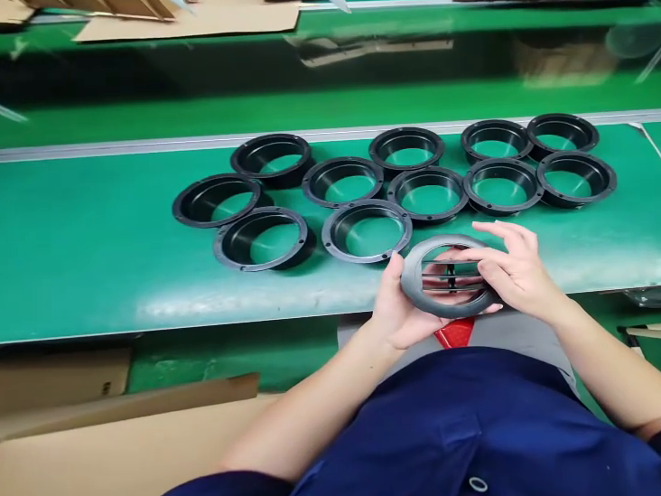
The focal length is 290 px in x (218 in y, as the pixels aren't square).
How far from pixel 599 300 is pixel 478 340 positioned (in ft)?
2.391

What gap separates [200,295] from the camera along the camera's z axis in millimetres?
539

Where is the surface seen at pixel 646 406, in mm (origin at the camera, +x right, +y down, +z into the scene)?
(287, 210, 207)

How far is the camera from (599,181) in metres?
0.316

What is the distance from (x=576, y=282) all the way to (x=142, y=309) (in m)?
0.610

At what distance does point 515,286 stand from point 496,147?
354 millimetres

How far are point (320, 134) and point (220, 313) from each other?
0.384 metres

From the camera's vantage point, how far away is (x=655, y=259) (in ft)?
0.914

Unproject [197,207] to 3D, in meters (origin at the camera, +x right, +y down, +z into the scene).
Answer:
(-0.187, -0.087, 0.559)

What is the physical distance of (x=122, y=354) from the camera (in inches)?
62.22

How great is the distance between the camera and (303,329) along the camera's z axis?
1287 mm

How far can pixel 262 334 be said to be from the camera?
1.351 metres

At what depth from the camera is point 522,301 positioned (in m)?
0.258

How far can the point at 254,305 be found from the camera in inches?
19.33

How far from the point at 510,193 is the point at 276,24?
88.2 cm

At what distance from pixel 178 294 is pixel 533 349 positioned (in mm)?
580

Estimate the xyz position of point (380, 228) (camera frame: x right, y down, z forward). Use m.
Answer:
(0.074, -0.039, 0.463)

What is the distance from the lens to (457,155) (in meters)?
0.469
